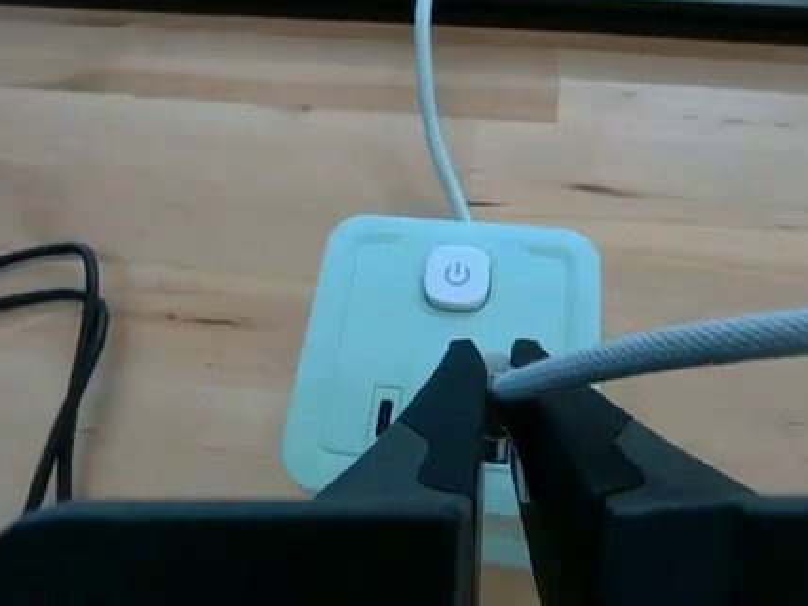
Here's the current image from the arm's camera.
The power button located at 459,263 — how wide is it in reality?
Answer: Looks like 1.5 centimetres.
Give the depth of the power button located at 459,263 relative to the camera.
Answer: 14.2 centimetres, roughly.
